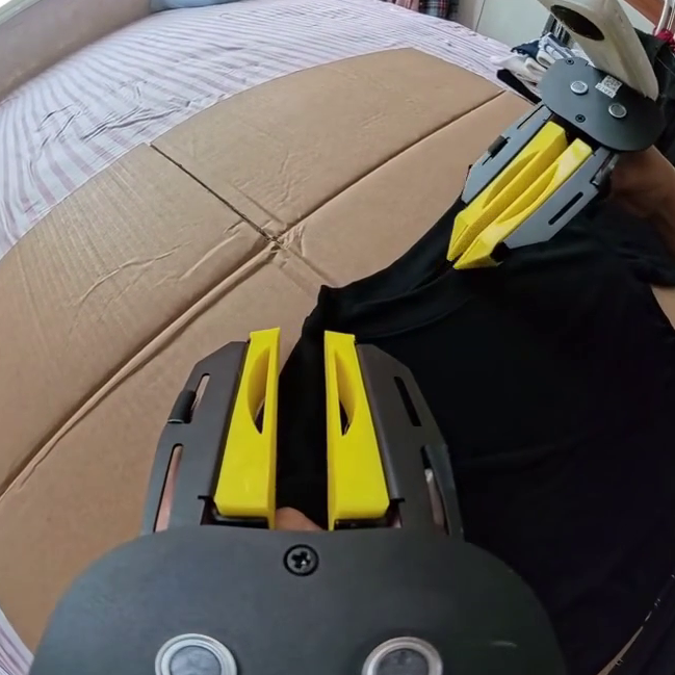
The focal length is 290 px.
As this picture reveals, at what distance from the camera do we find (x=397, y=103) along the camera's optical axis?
0.413m

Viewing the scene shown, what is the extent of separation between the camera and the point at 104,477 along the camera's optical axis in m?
0.184

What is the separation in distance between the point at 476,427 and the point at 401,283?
143 millimetres

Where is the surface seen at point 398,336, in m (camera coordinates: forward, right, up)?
(0.250, 0.053, 0.001)

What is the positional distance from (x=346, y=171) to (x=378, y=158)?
0.182 ft

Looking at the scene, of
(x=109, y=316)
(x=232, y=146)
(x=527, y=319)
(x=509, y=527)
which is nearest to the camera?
(x=509, y=527)

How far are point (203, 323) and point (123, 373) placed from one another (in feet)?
0.294

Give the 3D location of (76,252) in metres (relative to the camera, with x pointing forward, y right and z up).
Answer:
(0.248, -0.305, 0.103)

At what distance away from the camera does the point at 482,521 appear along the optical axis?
20.2cm

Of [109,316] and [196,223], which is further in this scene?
[196,223]

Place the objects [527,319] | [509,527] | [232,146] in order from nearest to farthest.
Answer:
[509,527]
[527,319]
[232,146]

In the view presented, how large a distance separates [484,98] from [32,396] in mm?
933

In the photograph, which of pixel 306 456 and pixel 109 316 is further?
pixel 109 316

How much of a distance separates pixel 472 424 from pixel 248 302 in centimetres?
22.3

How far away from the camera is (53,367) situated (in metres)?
0.205

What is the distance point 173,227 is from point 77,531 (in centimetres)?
32.9

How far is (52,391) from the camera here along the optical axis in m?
0.197

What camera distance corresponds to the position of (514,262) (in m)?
0.298

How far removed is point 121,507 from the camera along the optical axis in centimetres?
17.9

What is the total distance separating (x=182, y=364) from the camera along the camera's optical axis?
22.9cm

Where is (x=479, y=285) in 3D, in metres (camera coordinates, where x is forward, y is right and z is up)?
(0.278, 0.145, 0.051)

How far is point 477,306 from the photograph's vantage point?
0.269 meters
